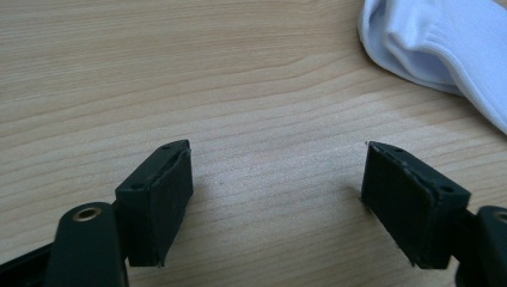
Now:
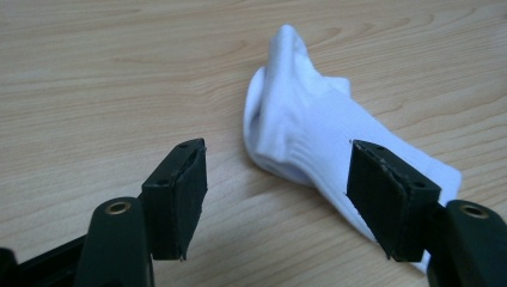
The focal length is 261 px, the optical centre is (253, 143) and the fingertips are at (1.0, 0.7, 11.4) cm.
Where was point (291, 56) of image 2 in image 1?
out of view
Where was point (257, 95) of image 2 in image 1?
out of view
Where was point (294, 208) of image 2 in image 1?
[414, 108]
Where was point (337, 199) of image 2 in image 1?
[483, 95]
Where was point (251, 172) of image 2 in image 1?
[365, 72]
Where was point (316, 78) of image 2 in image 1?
out of view
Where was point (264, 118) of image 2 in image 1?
[392, 6]
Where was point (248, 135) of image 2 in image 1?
[367, 29]
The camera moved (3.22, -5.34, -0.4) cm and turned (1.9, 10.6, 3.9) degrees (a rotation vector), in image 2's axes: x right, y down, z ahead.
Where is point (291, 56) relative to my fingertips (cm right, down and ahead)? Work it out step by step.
In image 1: out of view, so can't triangulate
Depth ~ 15.8 cm
Right of the camera = (x - centre x) * depth / focal length = (291 - 253) * 15.8 / 261 = 2.3 cm
Down from the camera = (y - centre y) * depth / focal length = (56 - 143) * 15.8 / 261 = -5.3 cm
Offset = (right, down, depth) - fingertips = (2.3, -5.3, 15.8) - (1.0, 0.7, 11.4) = (1.3, -6.0, 4.4) cm
Between the fingers? no
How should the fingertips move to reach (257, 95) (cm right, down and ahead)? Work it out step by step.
In image 1: out of view, so can't triangulate
Depth ~ 15.0 cm
Right of the camera = (x - centre x) * depth / focal length = (257 - 253) * 15.0 / 261 = 0.2 cm
Down from the camera = (y - centre y) * depth / focal length = (95 - 143) * 15.0 / 261 = -2.8 cm
Offset = (right, down, depth) - fingertips = (0.2, -2.8, 15.0) - (1.0, 0.7, 11.4) = (-0.8, -3.5, 3.6) cm
Between the fingers? no
